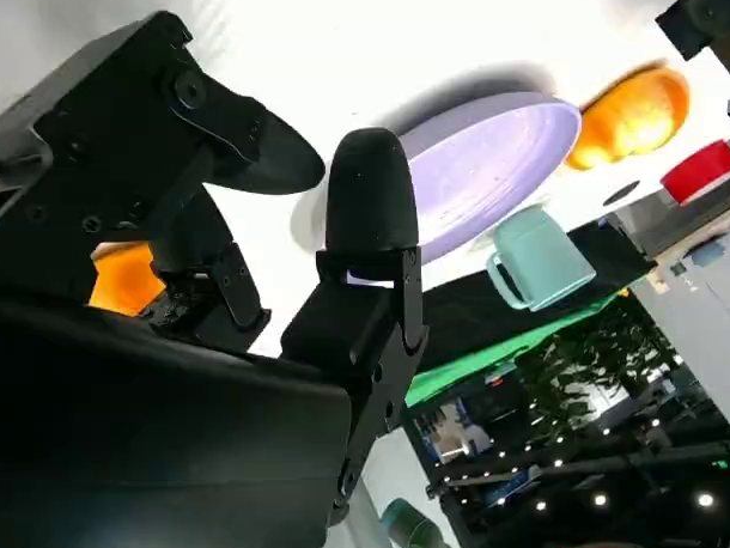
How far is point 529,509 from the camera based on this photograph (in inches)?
173.75

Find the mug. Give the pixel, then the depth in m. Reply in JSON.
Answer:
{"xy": [539, 261], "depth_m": 0.485}

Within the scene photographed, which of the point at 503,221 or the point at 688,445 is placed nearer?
the point at 503,221

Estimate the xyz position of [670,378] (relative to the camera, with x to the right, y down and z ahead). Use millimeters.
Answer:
(2612, 898, 4002)

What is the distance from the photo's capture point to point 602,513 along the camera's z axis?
4.119 metres

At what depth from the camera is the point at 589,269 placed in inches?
18.91

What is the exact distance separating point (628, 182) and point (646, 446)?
14.208ft

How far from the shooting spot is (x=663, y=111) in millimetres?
322

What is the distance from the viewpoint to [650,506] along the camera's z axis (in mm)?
3928

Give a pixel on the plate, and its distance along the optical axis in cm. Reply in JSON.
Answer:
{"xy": [491, 166], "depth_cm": 35.1}

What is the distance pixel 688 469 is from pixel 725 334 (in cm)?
219.5

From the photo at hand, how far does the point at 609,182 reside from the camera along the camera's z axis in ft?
1.907

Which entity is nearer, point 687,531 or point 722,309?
point 722,309

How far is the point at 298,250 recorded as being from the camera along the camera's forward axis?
32.0 cm

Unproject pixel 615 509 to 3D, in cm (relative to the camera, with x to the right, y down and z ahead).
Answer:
(218.6, 205.7, 407.7)

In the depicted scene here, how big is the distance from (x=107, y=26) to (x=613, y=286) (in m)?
1.178

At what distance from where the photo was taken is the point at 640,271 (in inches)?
45.45

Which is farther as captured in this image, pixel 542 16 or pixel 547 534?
pixel 547 534

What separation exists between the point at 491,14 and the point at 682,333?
287.4 cm
